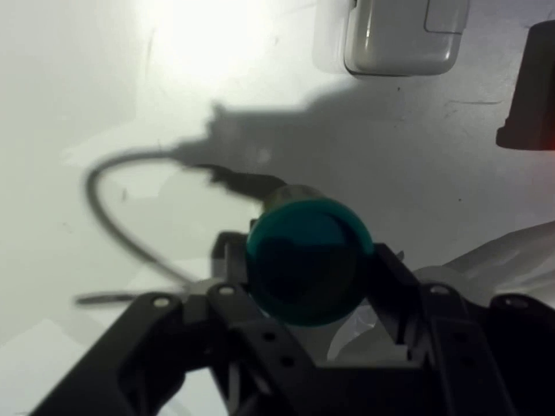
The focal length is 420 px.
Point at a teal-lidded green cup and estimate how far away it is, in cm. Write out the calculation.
Position in the image: (309, 241)
Edges: (294, 324), (320, 193)
Size in the image = sqrt((320 - 294)^2 + (324 - 193)^2) = 134 px
Physical size ≈ 5.2 cm
Depth = focal length * physical size / size in the image = 420 * 5.2 / 134 = 16.3 cm
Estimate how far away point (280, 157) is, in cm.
22.9
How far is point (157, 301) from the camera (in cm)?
11.6
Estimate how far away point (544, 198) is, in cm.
22.6
